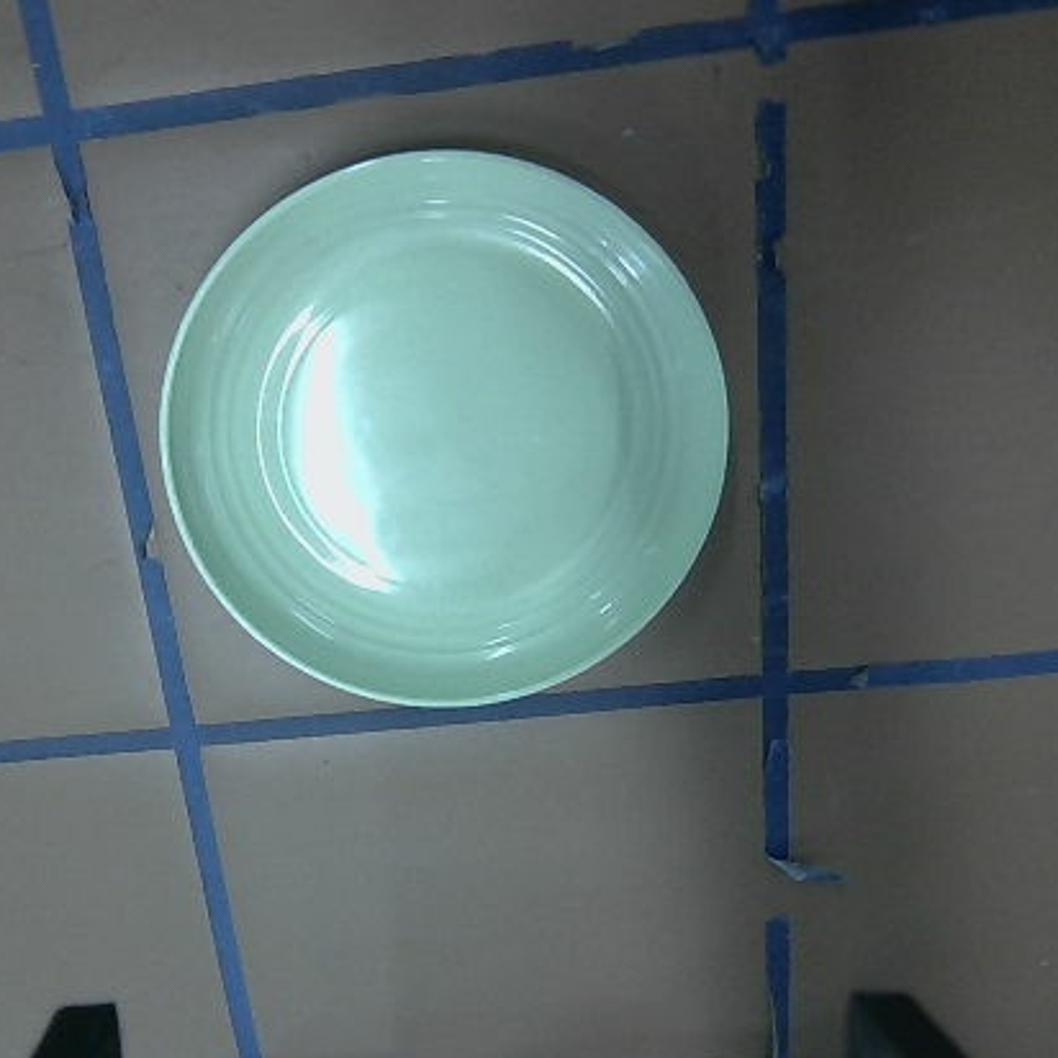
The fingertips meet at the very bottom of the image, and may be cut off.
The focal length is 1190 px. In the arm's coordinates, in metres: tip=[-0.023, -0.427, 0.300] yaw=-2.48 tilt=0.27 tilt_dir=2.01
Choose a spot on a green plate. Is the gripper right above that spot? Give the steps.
Green plate: pixel (448, 424)
Where the gripper would land: (462, 463)
Gap right in the image ~ -0.006 m
Gap up in the image ~ 0.015 m
Image right, in the arm's axes = (cos(yaw), sin(yaw)) = (cos(-2.48), sin(-2.48)) = (-0.789, -0.614)
Image up, in the arm's axes = (-sin(yaw), cos(yaw)) = (0.614, -0.789)
Move = gap right * image right + gap up * image up = -0.006 * (-0.789, -0.614) + 0.015 * (0.614, -0.789) = (0.014, -0.008) m
Goal = tip + move = (-0.023, -0.427) + (0.014, -0.008) = (-0.009, -0.435) m
Length of the move = sqrt(0.014**2 + (-0.008)**2) = 0.016 m
Lined up (within 0.02 m)? 0.016 < 0.02, so yes
